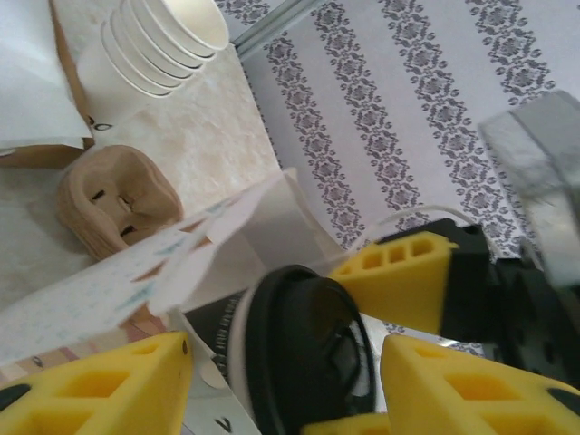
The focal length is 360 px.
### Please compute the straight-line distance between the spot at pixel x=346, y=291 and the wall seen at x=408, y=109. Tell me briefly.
It's about 63.6 cm.

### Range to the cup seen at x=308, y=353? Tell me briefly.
Roughly 12.7 cm from the viewpoint.

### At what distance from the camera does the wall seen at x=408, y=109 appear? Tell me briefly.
About 71.3 cm from the camera.

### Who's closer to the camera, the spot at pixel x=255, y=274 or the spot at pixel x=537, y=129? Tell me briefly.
The spot at pixel x=537, y=129 is nearer the lens.

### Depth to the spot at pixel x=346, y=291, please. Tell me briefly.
It's roughly 17.4 cm from the lens.

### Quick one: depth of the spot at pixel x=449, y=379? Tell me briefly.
6.9 cm.

